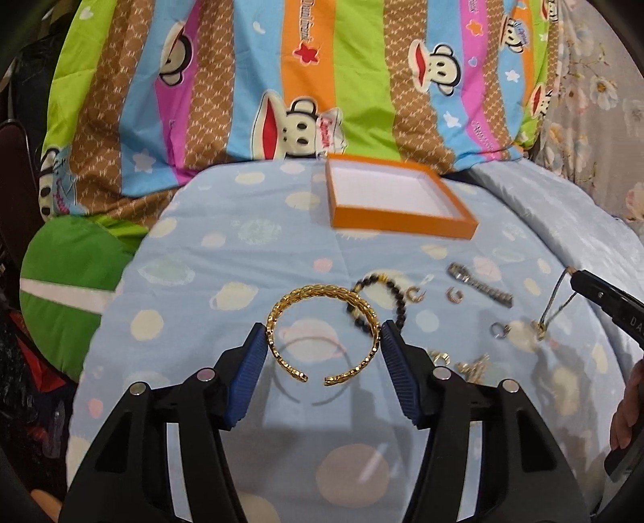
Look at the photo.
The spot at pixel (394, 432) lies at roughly 137 millimeters from the camera.
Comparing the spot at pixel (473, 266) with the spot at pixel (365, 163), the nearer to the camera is the spot at pixel (473, 266).
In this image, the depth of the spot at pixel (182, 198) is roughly 332 millimeters.
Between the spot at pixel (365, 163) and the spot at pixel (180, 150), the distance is 418 millimeters.
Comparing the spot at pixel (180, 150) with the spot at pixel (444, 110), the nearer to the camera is the spot at pixel (180, 150).
